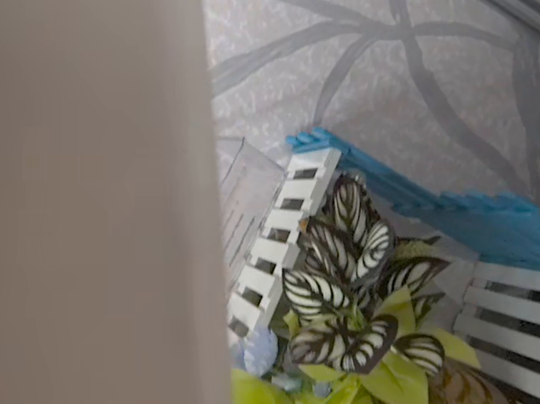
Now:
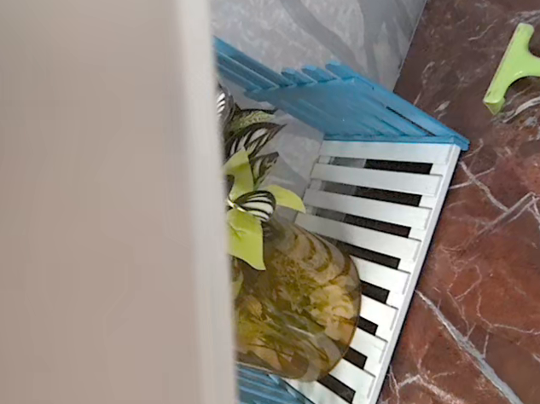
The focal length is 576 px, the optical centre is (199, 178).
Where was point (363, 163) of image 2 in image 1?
[529, 294]
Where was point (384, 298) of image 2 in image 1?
out of view
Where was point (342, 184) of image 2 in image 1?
[503, 315]
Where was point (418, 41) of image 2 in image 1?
out of view
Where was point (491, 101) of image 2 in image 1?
out of view
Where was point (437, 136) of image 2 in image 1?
out of view
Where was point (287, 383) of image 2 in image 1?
out of view
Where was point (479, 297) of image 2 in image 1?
out of view
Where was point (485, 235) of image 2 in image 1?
out of view
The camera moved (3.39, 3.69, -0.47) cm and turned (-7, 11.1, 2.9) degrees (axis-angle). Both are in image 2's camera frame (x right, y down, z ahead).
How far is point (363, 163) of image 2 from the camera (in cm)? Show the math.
In image 1: (529, 294)
Lens distortion: small, but non-square pixels can throw off triangulation
Estimated depth ~ 65.4 cm
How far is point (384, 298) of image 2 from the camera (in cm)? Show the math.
In image 1: out of view, so can't triangulate
Estimated depth ~ 56.0 cm
